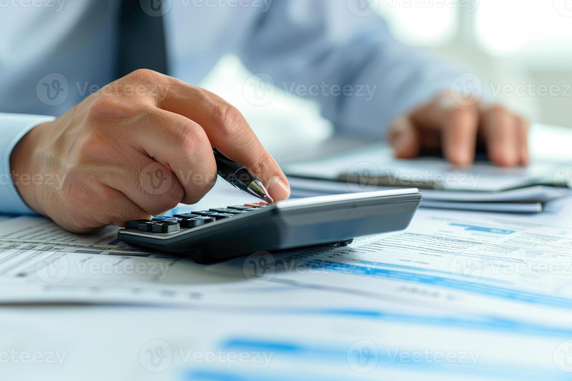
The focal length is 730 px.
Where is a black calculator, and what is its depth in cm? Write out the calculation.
Pixel: (275, 225)
Edges: (119, 238), (417, 207)
Size in pixels = √((417 − 119)² + (238 − 207)²) = 300 px
Actual size ≈ 14.0 cm
Depth = focal length × actual size ÷ size in pixels = 730 × 14.0 ÷ 300 = 34.1 cm
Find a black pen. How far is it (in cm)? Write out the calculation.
Pixel: (240, 176)
Edges: (213, 153), (272, 201)
Size in pixels = √((272 − 213)² + (201 − 153)²) = 76 px
Actual size ≈ 4.1 cm
Depth = focal length × actual size ÷ size in pixels = 730 × 4.1 ÷ 76 = 39.4 cm
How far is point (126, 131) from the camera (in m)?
0.386
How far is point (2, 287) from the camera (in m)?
0.316
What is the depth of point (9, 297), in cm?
30.8
